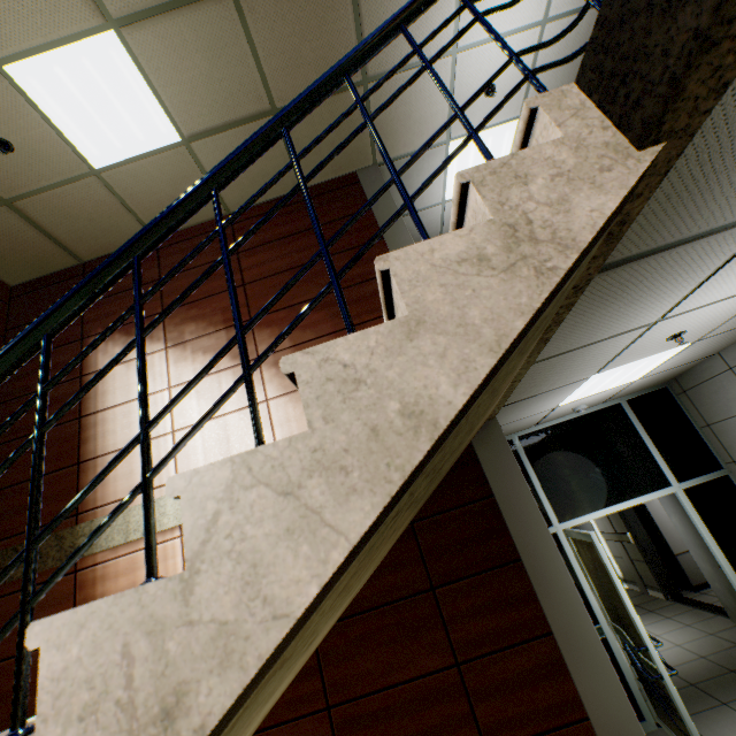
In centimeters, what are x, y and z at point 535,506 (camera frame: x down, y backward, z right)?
(113, -301, 137)

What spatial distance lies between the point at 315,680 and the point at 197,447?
2198 millimetres

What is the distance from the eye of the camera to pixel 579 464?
494 centimetres

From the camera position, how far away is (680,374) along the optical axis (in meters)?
4.92

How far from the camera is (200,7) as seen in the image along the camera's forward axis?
304 centimetres

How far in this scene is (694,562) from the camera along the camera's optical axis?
693cm

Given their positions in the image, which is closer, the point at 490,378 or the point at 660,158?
the point at 490,378

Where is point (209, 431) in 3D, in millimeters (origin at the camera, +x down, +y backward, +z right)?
(637, -3670, -1577)

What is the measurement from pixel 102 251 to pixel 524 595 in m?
5.95

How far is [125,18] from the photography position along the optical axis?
298 cm

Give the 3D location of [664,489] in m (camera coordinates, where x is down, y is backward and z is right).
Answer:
(1.54, -4.68, 3.76)

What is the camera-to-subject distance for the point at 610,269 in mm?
1590

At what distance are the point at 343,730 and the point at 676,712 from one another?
3092 mm

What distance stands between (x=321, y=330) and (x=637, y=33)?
11.0 ft

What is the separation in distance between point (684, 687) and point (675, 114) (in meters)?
6.35

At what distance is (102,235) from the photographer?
4.54 meters

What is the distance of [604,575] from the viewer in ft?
12.7

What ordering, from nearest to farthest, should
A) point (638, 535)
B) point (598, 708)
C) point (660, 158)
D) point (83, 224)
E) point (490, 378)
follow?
point (490, 378), point (660, 158), point (598, 708), point (83, 224), point (638, 535)

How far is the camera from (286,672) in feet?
4.47

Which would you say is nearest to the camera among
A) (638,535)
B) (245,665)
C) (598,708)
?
(245,665)

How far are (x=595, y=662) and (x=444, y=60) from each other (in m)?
5.59

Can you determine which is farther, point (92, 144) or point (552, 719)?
point (92, 144)

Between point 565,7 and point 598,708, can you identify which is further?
point 565,7
